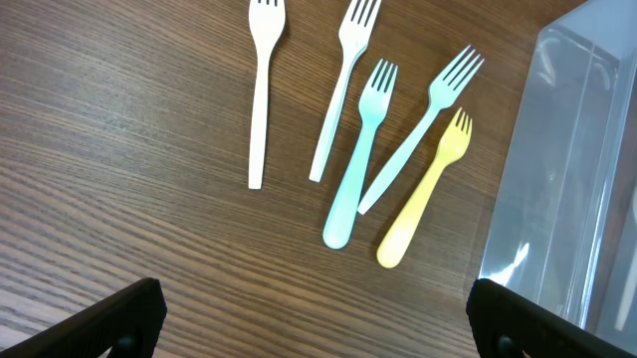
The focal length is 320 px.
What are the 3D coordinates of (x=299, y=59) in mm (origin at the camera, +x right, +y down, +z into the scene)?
(-16, -99, 264)

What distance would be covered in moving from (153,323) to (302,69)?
0.723ft

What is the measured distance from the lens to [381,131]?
0.914 ft

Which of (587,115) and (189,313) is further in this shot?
(587,115)

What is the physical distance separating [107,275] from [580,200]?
17.01 inches

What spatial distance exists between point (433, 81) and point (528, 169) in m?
0.13

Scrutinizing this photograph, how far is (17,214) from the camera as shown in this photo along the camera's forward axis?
20.9 cm

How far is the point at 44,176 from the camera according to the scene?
214mm

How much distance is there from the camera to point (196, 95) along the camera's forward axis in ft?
0.79

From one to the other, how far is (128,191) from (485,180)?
30.0cm

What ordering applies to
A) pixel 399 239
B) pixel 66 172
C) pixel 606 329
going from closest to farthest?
pixel 66 172
pixel 399 239
pixel 606 329

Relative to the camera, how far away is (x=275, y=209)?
251mm

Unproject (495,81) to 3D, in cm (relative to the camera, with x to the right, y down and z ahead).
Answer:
(17.2, -9.6, 31.3)

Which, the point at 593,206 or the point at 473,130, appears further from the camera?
the point at 593,206

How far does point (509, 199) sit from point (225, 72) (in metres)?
0.28

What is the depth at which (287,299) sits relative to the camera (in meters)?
0.25

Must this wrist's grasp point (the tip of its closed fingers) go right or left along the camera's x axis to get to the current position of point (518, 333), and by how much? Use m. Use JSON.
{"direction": "right", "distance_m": 0.046}

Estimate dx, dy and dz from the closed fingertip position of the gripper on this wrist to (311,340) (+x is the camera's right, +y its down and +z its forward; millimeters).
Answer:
(-5, 92, 156)

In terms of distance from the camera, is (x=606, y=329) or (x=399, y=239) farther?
(x=606, y=329)

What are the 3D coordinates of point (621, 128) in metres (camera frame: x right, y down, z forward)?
(0.327, -0.055, 0.345)

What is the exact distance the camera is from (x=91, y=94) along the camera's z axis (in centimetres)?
22.4

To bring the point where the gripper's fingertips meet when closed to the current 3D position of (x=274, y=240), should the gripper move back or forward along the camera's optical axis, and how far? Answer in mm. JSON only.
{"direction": "forward", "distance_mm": 154}

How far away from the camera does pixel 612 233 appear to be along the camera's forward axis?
0.34 m

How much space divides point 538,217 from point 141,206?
0.35 m

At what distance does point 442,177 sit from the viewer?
0.954ft

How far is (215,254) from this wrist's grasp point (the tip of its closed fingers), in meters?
0.16

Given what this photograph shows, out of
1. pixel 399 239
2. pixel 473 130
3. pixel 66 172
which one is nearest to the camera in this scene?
pixel 66 172
